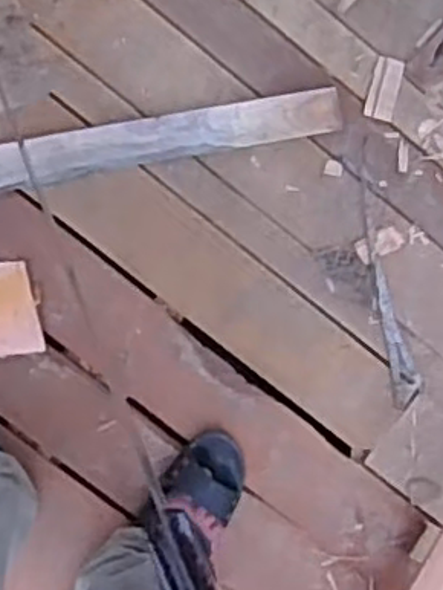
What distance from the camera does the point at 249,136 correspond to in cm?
120.0

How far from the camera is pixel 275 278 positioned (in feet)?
4.058

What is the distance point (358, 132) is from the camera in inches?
47.29

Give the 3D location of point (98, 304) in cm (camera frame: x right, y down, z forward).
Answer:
(-16.1, 1.1, 122.2)

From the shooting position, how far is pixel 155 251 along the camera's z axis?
1.223 m

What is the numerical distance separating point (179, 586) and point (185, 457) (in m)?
0.857

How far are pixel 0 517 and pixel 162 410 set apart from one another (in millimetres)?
249

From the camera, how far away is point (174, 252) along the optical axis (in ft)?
4.029

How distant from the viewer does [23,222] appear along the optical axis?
1193 millimetres

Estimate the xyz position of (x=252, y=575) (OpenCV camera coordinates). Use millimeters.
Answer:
(44, 372, 1257)

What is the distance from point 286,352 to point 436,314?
0.221m

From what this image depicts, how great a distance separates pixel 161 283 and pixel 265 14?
0.391m

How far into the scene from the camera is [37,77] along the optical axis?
455 millimetres

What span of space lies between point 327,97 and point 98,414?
0.518 m

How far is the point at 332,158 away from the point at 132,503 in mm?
531

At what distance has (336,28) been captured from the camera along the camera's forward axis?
1205 millimetres

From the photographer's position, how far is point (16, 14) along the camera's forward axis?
1.464ft

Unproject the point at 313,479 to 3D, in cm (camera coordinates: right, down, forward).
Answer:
(12.7, 24.9, 126.0)
